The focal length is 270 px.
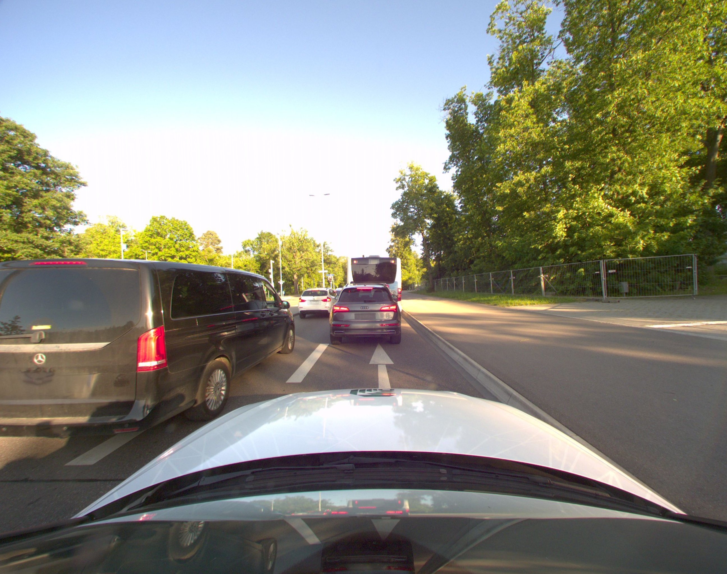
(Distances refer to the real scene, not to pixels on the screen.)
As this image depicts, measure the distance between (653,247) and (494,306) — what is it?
7.80 m

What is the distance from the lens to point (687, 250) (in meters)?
13.9

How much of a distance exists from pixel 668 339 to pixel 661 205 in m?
16.2

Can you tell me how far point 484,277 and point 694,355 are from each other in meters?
23.8

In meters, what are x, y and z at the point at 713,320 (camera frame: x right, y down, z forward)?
(8.79, 0.89, 6.94)

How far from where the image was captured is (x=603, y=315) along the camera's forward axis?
9118 mm

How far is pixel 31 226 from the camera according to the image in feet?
92.0

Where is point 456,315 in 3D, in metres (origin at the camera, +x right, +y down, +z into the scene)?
(3.65, 1.25, 11.29)

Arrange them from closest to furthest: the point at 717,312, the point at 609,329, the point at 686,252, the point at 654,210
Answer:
the point at 609,329, the point at 717,312, the point at 686,252, the point at 654,210

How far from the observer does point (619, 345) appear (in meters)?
5.20

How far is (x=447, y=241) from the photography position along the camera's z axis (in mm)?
39561

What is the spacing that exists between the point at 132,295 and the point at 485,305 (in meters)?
15.3

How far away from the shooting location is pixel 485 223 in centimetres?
2788

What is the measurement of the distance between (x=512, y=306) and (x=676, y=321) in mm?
6499

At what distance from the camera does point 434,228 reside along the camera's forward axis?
40735 millimetres

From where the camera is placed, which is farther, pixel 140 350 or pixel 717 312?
pixel 717 312

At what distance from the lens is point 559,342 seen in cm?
580

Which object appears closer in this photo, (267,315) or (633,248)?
(267,315)

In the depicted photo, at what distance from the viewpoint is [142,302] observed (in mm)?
2367

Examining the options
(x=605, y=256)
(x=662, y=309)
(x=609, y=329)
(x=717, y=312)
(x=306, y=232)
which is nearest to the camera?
(x=609, y=329)

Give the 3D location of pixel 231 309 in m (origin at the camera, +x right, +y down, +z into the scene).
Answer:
(-1.89, 0.32, 3.76)

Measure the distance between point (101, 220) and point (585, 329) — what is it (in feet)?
319
